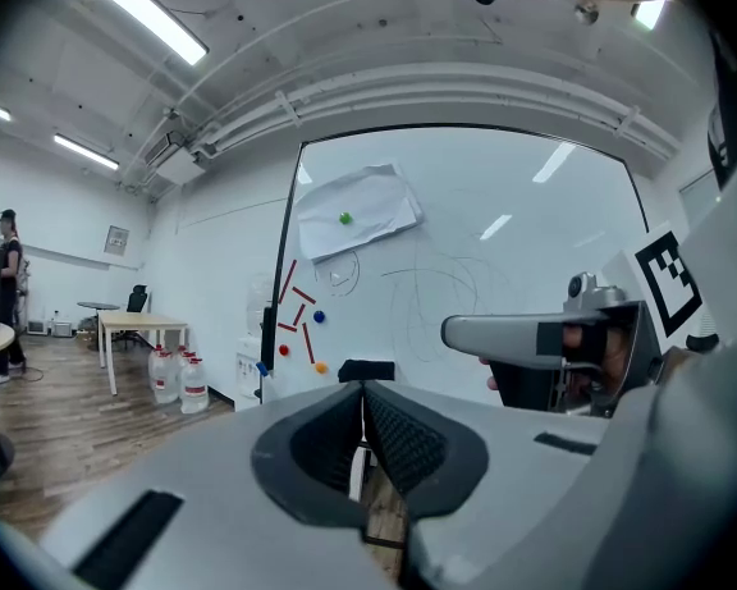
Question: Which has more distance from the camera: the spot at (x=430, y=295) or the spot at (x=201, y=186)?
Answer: The spot at (x=201, y=186).

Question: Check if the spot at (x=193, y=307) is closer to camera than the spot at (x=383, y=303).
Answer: No.

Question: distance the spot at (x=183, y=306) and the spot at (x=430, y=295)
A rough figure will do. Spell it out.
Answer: Three hundred eight centimetres.

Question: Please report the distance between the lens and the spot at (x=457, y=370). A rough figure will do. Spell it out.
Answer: Thirty-nine centimetres.

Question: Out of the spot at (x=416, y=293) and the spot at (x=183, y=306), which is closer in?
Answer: The spot at (x=416, y=293).

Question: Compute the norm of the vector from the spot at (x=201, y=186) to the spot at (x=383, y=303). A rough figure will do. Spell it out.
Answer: Three hundred sixty-one centimetres.

